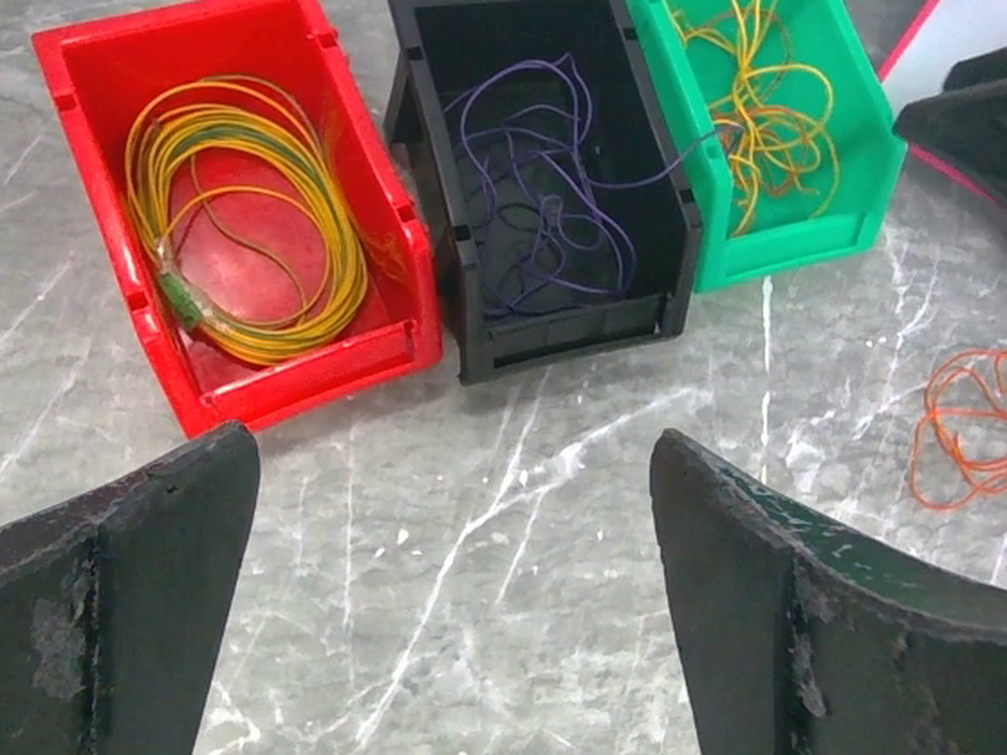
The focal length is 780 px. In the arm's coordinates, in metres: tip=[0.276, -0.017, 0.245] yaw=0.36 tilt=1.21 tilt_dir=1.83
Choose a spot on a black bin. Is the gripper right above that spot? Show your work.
Black bin: at (471, 31)
Spot straight below the gripper: (348, 527)
Gap right in the image ≈ 0.040 m
Gap up in the image ≈ 0.237 m
Image right, in the arm's axes = (cos(yaw), sin(yaw)) = (cos(0.36), sin(0.36)) = (0.936, 0.352)
Image up, in the arm's axes = (-sin(yaw), cos(yaw)) = (-0.352, 0.936)
Move = gap right × image right + gap up × image up = 0.040 × (0.936, 0.352) + 0.237 × (-0.352, 0.936) = (-0.046, 0.236) m
Target = tip + move = (0.276, -0.017) + (-0.046, 0.236) = (0.230, 0.219) m
Length of the move = √((-0.046)² + 0.236²) = 0.240 m
Lined up (within 0.02 m)? 0.240 ≥ 0.02, so no
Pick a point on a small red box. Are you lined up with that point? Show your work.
Small red box: at (258, 31)
Spot straight below the gripper: (348, 527)
Gap right in the image ≈ -0.060 m
Gap up in the image ≈ 0.216 m
Image right, in the arm's axes = (cos(yaw), sin(yaw)) = (cos(0.36), sin(0.36)) = (0.936, 0.352)
Image up, in the arm's axes = (-sin(yaw), cos(yaw)) = (-0.352, 0.936)
Move = gap right × image right + gap up × image up = -0.060 × (0.936, 0.352) + 0.216 × (-0.352, 0.936) = (-0.132, 0.181) m
Target = tip + move = (0.276, -0.017) + (-0.132, 0.181) = (0.144, 0.164) m
Length of the move = √((-0.132)² + 0.181²) = 0.224 m
Lined up (within 0.02 m)? 0.224 ≥ 0.02, so no
